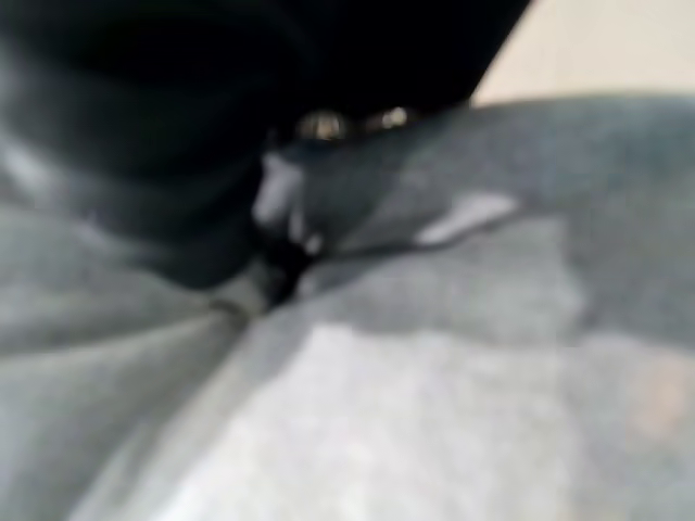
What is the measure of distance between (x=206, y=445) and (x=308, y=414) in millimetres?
17

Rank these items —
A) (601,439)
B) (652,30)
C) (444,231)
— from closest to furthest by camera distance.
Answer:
(601,439)
(444,231)
(652,30)

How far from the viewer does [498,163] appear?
6.3 centimetres

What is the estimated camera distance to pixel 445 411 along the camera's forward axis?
42mm

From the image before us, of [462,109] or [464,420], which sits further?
[462,109]

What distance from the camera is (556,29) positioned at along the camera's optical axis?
0.514ft

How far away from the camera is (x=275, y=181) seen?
0.087m

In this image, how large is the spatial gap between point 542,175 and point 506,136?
0.011 meters

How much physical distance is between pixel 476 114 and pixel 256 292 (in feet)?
0.189

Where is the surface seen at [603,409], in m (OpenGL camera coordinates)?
(0.029, -0.014, -0.037)

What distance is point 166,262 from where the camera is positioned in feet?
0.200

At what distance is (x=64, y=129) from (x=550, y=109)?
0.252 feet

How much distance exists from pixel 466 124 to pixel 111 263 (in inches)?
2.85

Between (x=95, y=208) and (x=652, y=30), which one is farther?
(x=652, y=30)

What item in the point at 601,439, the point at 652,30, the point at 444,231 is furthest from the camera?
the point at 652,30

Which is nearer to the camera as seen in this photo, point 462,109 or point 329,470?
point 329,470

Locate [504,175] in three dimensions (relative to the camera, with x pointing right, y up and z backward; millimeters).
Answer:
(31, 18, -62)

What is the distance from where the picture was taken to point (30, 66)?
36 mm

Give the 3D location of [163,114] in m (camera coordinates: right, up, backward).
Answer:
(-0.021, 0.020, -0.043)

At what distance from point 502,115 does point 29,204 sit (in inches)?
3.56

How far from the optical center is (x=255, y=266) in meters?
0.069

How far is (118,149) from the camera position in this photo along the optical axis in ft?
0.144

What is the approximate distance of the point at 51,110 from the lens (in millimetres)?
39
